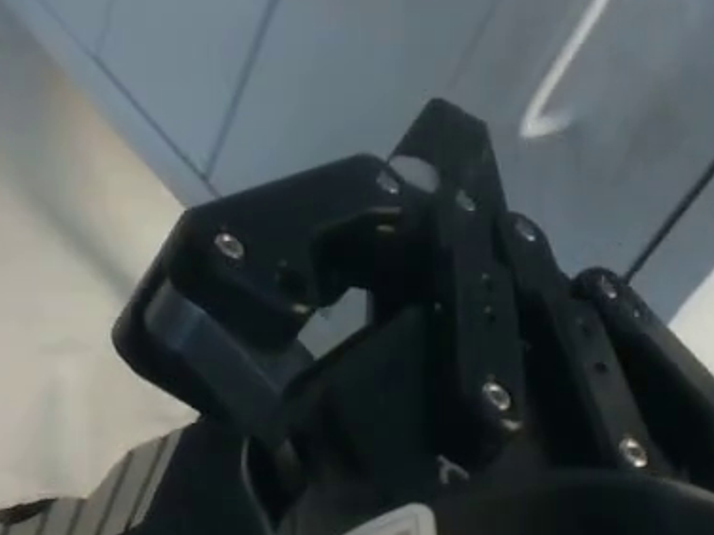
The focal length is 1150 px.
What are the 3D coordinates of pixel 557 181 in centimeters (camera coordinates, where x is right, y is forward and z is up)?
(5.6, 32.9, 2.4)

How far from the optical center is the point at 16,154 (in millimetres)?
621

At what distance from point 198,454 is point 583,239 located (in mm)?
839

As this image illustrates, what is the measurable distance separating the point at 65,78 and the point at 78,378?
0.998ft

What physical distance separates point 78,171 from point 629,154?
0.423 m

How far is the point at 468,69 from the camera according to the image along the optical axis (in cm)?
34.1

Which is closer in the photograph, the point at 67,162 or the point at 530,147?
the point at 530,147

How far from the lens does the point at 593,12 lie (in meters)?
0.307

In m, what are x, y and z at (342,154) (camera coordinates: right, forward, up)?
(-0.005, 0.384, 0.037)

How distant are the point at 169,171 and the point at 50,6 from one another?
0.093 meters

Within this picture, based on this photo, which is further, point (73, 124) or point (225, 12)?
point (73, 124)

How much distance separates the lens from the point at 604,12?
0.304 metres

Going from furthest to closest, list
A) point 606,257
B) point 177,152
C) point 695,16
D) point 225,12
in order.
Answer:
1. point 177,152
2. point 225,12
3. point 606,257
4. point 695,16

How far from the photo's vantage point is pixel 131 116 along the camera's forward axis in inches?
18.17

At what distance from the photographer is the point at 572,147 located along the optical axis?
322mm

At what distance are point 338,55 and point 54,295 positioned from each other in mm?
424

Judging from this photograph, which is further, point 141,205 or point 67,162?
point 141,205

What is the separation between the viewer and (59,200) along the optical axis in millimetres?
673

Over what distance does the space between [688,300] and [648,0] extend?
3.00 inches

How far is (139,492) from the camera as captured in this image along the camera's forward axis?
109.4 centimetres

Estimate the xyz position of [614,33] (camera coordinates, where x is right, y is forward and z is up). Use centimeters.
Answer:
(6.5, 30.4, 6.0)

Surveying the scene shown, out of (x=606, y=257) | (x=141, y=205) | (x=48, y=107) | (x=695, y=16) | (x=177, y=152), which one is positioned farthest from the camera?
(x=141, y=205)

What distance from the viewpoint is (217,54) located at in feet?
1.362
